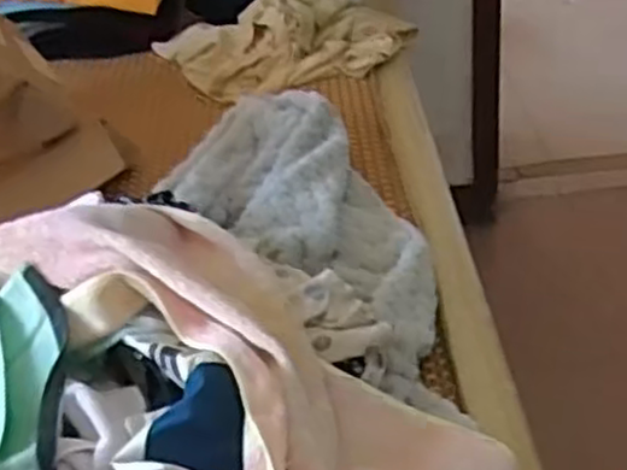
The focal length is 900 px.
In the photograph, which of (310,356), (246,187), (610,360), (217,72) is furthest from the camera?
(610,360)

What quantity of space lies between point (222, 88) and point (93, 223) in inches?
23.81

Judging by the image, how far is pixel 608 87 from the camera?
2371mm

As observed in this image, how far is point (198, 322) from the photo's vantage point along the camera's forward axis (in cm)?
72.9

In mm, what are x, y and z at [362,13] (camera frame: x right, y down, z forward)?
(76, -345, 1413)

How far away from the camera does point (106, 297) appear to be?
75.7cm

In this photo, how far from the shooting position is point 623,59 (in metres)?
2.42

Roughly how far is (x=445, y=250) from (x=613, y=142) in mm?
1477

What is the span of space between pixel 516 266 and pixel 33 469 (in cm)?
157.4

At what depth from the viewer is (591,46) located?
2465 mm

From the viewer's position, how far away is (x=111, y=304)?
2.492ft

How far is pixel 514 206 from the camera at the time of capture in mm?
2104

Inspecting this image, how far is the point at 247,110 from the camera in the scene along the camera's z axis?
3.894 feet

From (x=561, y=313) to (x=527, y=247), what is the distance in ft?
0.55

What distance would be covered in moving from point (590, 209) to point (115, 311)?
4.956 ft

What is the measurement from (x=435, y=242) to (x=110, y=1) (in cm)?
75.0

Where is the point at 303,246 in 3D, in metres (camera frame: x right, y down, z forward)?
(-0.010, 0.012, 0.906)

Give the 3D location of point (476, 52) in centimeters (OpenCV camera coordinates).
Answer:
(33.0, -36.9, 183.1)

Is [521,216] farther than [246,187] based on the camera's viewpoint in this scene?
Yes

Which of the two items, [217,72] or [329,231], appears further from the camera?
[217,72]

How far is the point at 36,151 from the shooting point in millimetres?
1111

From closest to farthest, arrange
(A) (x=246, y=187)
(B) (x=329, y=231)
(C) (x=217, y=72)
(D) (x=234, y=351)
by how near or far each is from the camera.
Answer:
(D) (x=234, y=351)
(B) (x=329, y=231)
(A) (x=246, y=187)
(C) (x=217, y=72)
